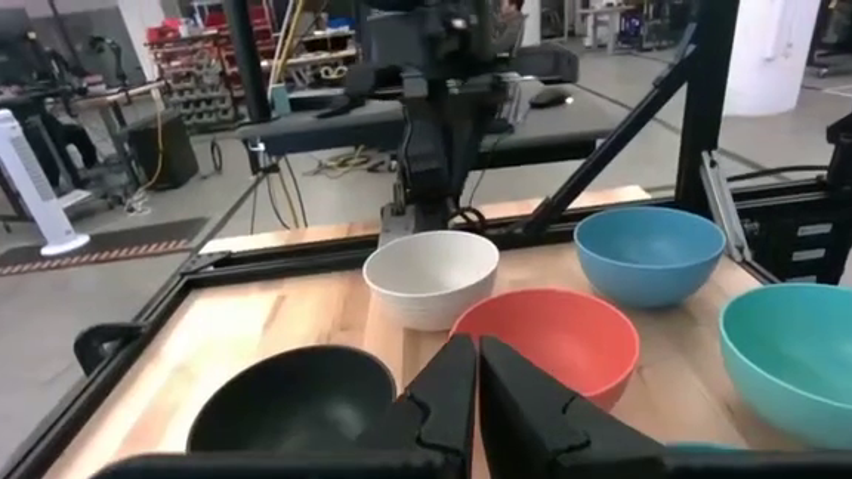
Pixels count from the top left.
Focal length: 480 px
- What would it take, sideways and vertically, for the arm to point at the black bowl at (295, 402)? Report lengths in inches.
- 5.0 inches to the left, 7.5 inches down
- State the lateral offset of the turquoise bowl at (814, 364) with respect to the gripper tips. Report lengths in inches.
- 11.9 inches to the right
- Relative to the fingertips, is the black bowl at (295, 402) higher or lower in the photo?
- Lower
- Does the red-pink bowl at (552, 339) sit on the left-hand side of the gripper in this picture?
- Nope
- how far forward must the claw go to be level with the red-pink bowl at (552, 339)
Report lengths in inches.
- Roughly 11.8 inches
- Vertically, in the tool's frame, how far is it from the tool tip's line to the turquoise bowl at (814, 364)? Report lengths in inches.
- 5.8 inches down
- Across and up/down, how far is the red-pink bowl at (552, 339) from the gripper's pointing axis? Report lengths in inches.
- 4.0 inches to the right, 6.2 inches down
